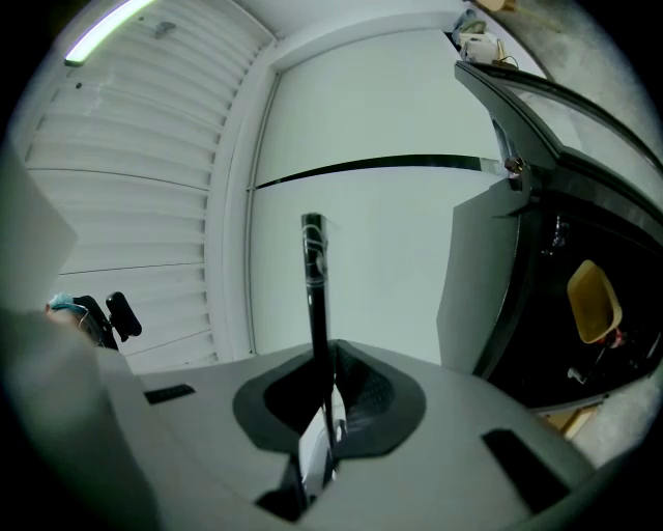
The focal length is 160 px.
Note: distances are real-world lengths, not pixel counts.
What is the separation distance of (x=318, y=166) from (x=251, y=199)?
78.4 centimetres

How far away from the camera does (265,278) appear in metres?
1.337

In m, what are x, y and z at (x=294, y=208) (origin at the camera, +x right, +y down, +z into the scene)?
(-0.304, -0.426, 1.145)

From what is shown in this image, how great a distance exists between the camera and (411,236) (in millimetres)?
798

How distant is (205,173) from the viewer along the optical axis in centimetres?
118.7

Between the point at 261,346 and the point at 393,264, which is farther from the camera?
the point at 261,346

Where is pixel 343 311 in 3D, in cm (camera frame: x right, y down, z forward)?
(6.0, 31.1, 100.3)

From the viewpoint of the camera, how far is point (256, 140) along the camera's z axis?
1294mm

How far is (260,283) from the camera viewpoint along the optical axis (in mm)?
1376

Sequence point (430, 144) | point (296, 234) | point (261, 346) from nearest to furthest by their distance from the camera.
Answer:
1. point (430, 144)
2. point (296, 234)
3. point (261, 346)

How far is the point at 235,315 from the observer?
4.590 ft

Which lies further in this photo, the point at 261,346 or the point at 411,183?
the point at 261,346

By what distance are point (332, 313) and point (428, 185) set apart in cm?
99.2

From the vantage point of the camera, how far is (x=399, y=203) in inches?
32.11

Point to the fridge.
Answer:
(579,310)

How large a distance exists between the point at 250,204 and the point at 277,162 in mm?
481

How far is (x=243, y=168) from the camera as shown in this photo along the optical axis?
4.197ft

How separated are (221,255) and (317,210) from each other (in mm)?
1034
